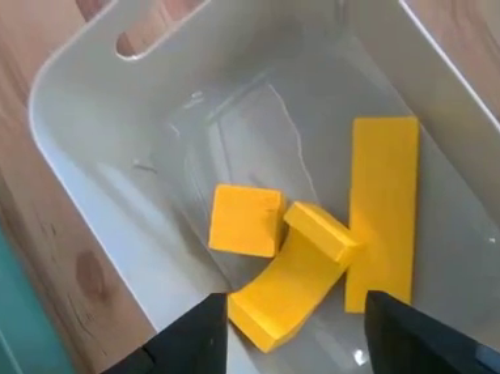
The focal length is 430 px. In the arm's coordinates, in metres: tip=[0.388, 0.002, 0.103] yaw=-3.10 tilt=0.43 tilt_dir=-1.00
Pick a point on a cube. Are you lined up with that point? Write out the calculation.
Cube: at (245, 219)
Spot straight below the gripper: (325, 280)
Gap right in the image ≈ -0.035 m
Gap up in the image ≈ 0.028 m
Image right, in the arm's axes = (cos(yaw), sin(yaw)) = (cos(-3.10), sin(-3.10)) = (-0.999, -0.042)
Image up, in the arm's axes = (-sin(yaw), cos(yaw)) = (0.042, -0.999)
Move = gap right · image right + gap up · image up = -0.035 · (-0.999, -0.042) + 0.028 · (0.042, -0.999) = (0.036, -0.027) m
Target = tip + move = (0.388, 0.002) + (0.036, -0.027) = (0.424, -0.025) m
Distance to move = √(0.036² + (-0.027)²) = 0.045 m
Lined up (within 0.02 m)? 0.045 ≥ 0.02, so no
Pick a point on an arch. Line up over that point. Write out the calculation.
Arch: at (279, 304)
Spot straight below the gripper: (325, 280)
Gap right in the image ≈ -0.020 m
Gap up in the image ≈ -0.010 m
Image right, in the arm's axes = (cos(yaw), sin(yaw)) = (cos(-3.10), sin(-3.10)) = (-0.999, -0.042)
Image up, in the arm's axes = (-sin(yaw), cos(yaw)) = (0.042, -0.999)
Move = gap right · image right + gap up · image up = -0.020 · (-0.999, -0.042) + (-0.010) · (0.042, -0.999) = (0.020, 0.011) m
Target = tip + move = (0.388, 0.002) + (0.020, 0.011) = (0.408, 0.013) m
Distance to move = √(0.020² + 0.011²) = 0.023 m
Lined up already (within 0.02 m)? 0.023 ≥ 0.02, so no
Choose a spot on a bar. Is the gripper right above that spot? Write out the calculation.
Bar: at (384, 208)
Spot straight below the gripper: (325, 280)
Gap right in the image ≈ 0.025 m
Gap up in the image ≈ 0.033 m
Image right, in the arm's axes = (cos(yaw), sin(yaw)) = (cos(-3.10), sin(-3.10)) = (-0.999, -0.042)
Image up, in the arm's axes = (-sin(yaw), cos(yaw)) = (0.042, -0.999)
Move = gap right · image right + gap up · image up = 0.025 · (-0.999, -0.042) + 0.033 · (0.042, -0.999) = (-0.024, -0.034) m
Target = tip + move = (0.388, 0.002) + (-0.024, -0.034) = (0.364, -0.032) m
Distance to move = √((-0.024)² + (-0.034)²) = 0.042 m
Lined up (within 0.02 m)? 0.042 ≥ 0.02, so no
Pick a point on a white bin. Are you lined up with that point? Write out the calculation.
White bin: at (96, 144)
Spot straight below the gripper: (325, 280)
Gap right in the image ≈ -0.098 m
Gap up in the image ≈ 0.060 m
Image right, in the arm's axes = (cos(yaw), sin(yaw)) = (cos(-3.10), sin(-3.10)) = (-0.999, -0.042)
Image up, in the arm's axes = (-sin(yaw), cos(yaw)) = (0.042, -0.999)
Move = gap right · image right + gap up · image up = -0.098 · (-0.999, -0.042) + 0.060 · (0.042, -0.999) = (0.100, -0.056) m
Target = tip + move = (0.388, 0.002) + (0.100, -0.056) = (0.488, -0.054) m
Distance to move = √(0.100² + (-0.056)²) = 0.115 m
Lined up (within 0.02 m)? 0.115 ≥ 0.02, so no
